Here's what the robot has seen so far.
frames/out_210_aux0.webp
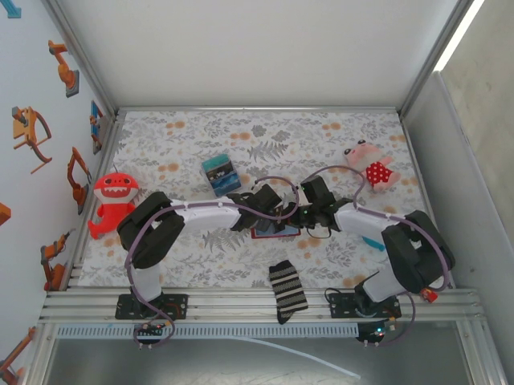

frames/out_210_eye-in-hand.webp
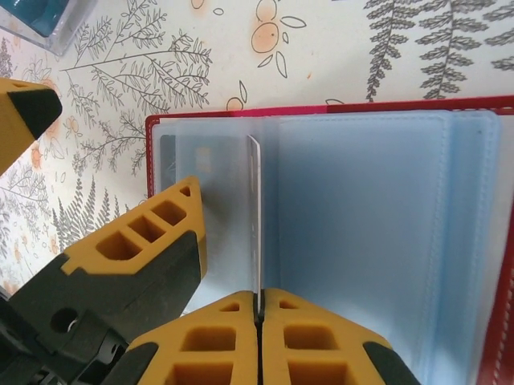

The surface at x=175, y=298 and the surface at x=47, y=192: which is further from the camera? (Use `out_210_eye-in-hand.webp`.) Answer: The surface at x=47, y=192.
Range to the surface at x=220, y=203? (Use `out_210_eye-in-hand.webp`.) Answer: Roughly 5.4 inches.
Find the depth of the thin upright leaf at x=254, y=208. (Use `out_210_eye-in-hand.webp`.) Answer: Roughly 4.8 inches.
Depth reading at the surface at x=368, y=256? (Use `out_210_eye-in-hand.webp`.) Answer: Roughly 3.9 inches.
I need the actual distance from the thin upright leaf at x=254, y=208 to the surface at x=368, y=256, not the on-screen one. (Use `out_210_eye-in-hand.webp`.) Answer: Roughly 1.7 inches.
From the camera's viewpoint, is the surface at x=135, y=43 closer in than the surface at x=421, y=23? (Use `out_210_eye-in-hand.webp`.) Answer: No.
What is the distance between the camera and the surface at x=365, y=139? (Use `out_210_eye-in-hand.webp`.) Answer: Roughly 3.8 inches.
